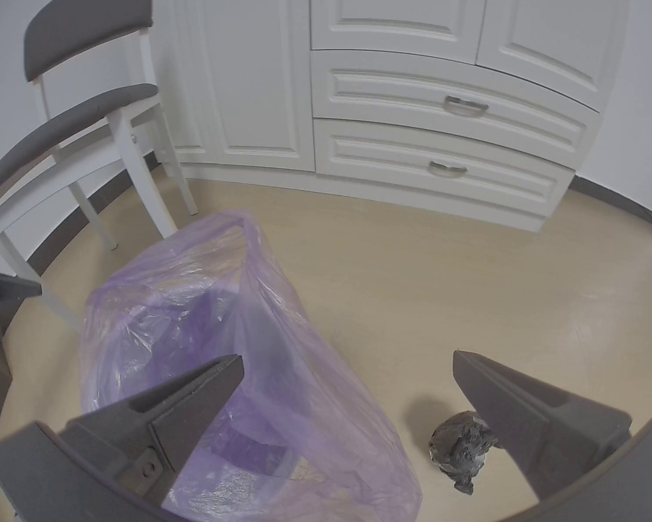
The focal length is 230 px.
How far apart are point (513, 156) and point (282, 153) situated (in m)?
0.693

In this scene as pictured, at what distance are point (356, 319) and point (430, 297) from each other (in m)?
0.179

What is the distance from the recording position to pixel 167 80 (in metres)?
0.561

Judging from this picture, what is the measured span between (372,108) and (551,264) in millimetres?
705

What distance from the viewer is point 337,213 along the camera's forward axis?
0.692 m

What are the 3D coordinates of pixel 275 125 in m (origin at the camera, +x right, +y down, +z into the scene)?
(-0.159, -0.407, 0.612)

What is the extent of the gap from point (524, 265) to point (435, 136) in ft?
1.463

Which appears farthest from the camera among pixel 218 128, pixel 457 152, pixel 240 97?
pixel 218 128

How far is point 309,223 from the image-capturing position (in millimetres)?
667

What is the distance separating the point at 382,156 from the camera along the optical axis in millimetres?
593

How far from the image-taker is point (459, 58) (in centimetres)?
34.1

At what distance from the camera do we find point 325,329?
1.469 ft

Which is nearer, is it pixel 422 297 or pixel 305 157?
pixel 422 297

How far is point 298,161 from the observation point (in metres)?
0.692

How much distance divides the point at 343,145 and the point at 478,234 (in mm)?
489

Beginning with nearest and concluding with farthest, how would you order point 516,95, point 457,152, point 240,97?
1. point 516,95
2. point 457,152
3. point 240,97

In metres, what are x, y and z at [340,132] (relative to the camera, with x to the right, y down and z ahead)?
(0.038, -0.358, 0.576)

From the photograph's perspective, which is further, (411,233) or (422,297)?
(411,233)

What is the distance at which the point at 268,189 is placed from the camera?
0.804 m

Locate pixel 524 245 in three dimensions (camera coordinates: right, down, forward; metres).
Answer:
(0.623, -0.037, 0.558)

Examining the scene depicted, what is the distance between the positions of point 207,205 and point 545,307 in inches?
42.79

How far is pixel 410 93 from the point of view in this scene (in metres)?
0.436
